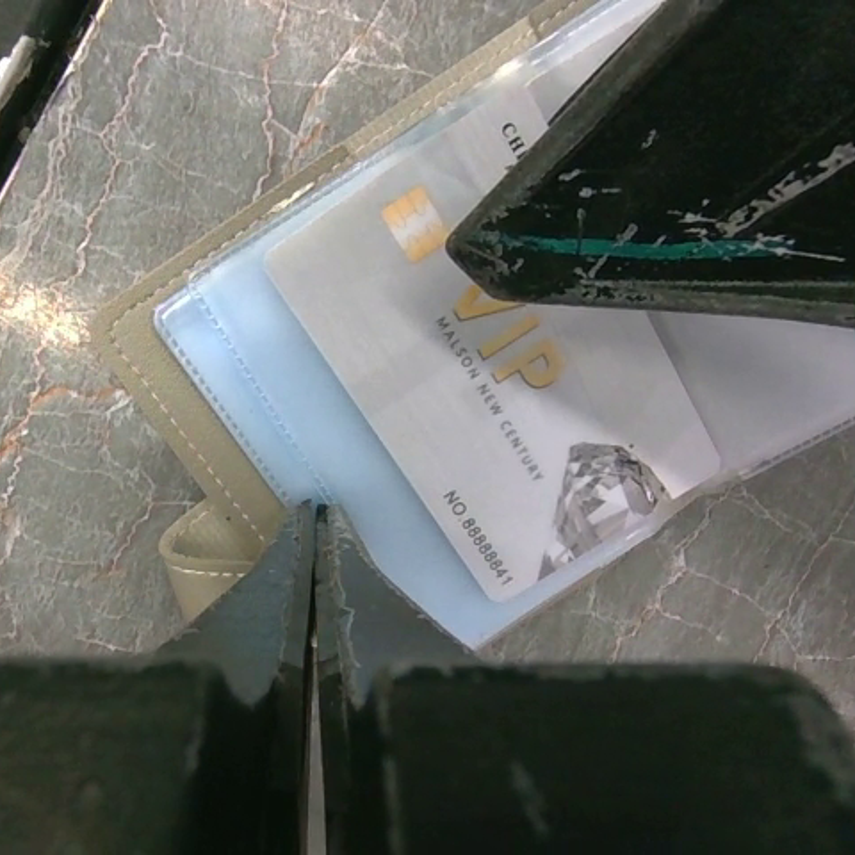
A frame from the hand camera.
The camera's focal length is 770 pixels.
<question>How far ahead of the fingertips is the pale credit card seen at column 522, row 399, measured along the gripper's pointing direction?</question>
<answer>Moving straight along its axis, the tool tip reaches the level of the pale credit card after 0.016 m.</answer>
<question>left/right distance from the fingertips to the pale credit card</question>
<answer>The lateral offset of the pale credit card from the gripper fingertips is 0.040 m to the right.</answer>
